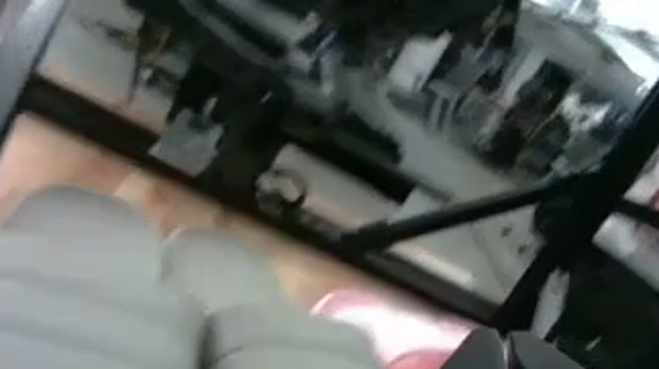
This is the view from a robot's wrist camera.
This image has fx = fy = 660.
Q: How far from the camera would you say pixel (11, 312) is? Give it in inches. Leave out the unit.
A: 9
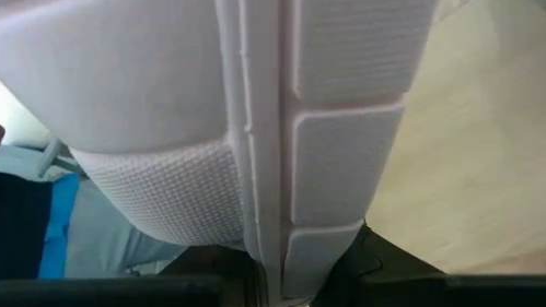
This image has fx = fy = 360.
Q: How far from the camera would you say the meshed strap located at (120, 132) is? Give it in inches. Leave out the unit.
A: 2
